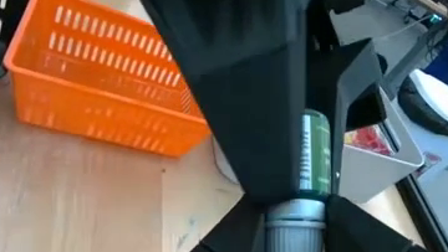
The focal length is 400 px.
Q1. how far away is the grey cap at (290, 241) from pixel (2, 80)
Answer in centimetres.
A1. ~29.1 centimetres

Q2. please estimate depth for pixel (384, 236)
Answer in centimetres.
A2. ~7.4 centimetres

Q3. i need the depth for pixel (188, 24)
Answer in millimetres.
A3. ~103 millimetres

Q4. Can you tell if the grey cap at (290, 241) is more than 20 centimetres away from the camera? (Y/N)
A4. N

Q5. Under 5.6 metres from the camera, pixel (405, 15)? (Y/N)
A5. Y

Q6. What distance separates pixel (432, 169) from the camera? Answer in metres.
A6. ~1.714 metres

